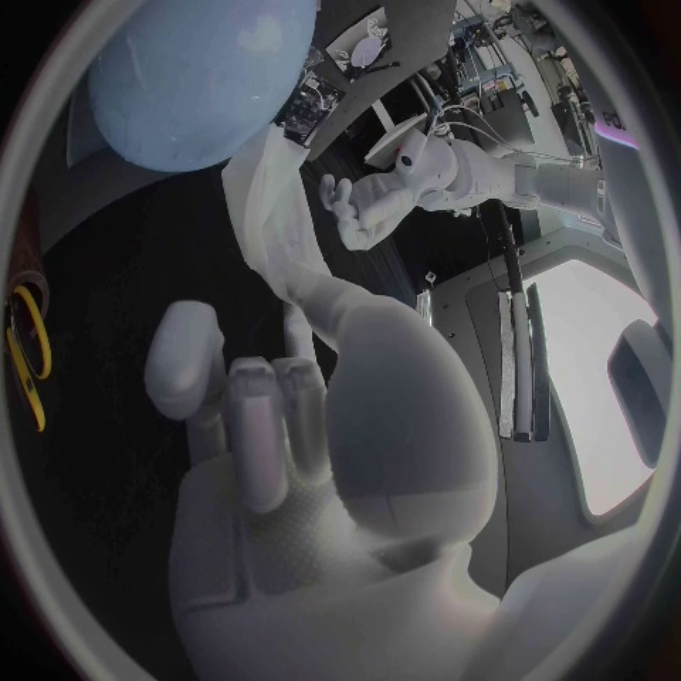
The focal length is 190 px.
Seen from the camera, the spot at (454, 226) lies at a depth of 2.30 m.
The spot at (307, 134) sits 0.41 m from the camera.
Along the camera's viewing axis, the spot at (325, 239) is 1.24 m out.
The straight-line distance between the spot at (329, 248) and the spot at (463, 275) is 2.36 m.
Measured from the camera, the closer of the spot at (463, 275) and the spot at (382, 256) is the spot at (382, 256).
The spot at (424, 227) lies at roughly 2.46 m from the camera.
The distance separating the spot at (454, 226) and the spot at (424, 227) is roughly 0.46 m.
